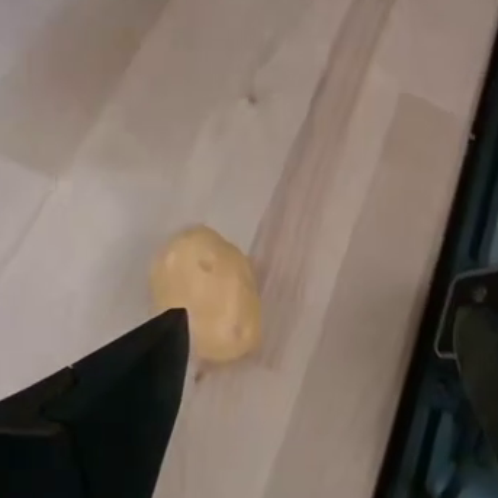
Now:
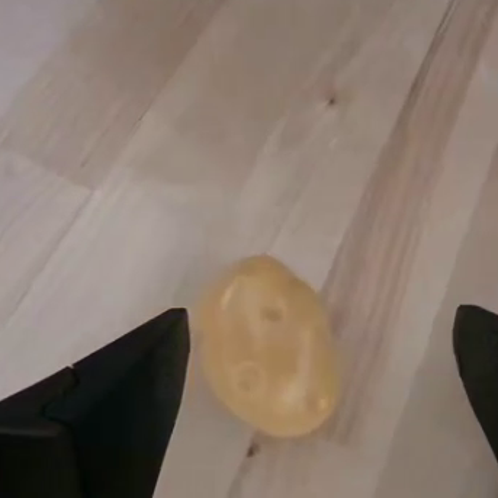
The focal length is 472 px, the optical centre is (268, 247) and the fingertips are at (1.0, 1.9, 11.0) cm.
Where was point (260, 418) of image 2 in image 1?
[202, 350]
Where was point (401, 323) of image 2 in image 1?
[313, 273]
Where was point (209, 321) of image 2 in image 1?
[158, 277]
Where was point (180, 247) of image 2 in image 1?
[132, 222]
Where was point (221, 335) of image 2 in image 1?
[168, 288]
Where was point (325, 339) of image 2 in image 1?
[252, 287]
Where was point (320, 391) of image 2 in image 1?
[245, 322]
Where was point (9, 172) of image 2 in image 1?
out of view
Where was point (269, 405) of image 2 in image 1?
[208, 340]
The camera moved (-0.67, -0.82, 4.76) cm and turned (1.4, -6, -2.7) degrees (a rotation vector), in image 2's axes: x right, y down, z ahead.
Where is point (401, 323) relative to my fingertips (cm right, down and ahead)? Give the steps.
In image 1: (313, 273)
Lens distortion: small
Without the rotation = (313, 273) rotated by (-1.4, 6, 2.7) degrees = (362, 288)
Shift in x = 362 - 401 = -39 px
Pixels from centre = 362 - 268 = 94 px
Depth = (focal length * move right - pixels from centre * move ahead) / shift = (472 * (-0.67) - 94 * 4.76) / (-39) = (-316.24 - 447.44) / (-39) = -763.68 / (-39) = 19.6 cm
Right of the camera = (x - centre x) * depth / focal length = (401 - 268) * 19.6 / 472 = 5.5 cm
Down from the camera = (y - centre y) * depth / focal length = (323 - 247) * 19.6 / 472 = 3.2 cm
Offset = (right, down, depth) - fingertips = (5.5, 3.2, 19.6) - (1.0, 1.9, 11.0) = (4.5, 1.3, 8.6) cm
Between the fingers? no
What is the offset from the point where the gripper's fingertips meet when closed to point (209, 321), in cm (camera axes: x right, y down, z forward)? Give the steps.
In image 1: (158, 277)
Lens distortion: small
Without the rotation = (158, 277) rotated by (-1.4, 6, 2.7) degrees = (207, 284)
Shift in y = 284 - 321 = -37 px
Pixels from centre = 284 - 247 = 37 px
Depth = (focal length * move down - pixels from centre * move ahead) / shift = (472 * (-0.82) - 37 * 4.76) / (-37) = (-387.04 - 176.12) / (-37) = -563.16 / (-37) = 15.2 cm
Right of the camera = (x - centre x) * depth / focal length = (209 - 268) * 15.2 / 472 = -1.9 cm
Down from the camera = (y - centre y) * depth / focal length = (321 - 247) * 15.2 / 472 = 2.4 cm
Offset = (right, down, depth) - fingertips = (-1.9, 2.4, 15.2) - (1.0, 1.9, 11.0) = (-2.9, 0.5, 4.2) cm
Between the fingers? no
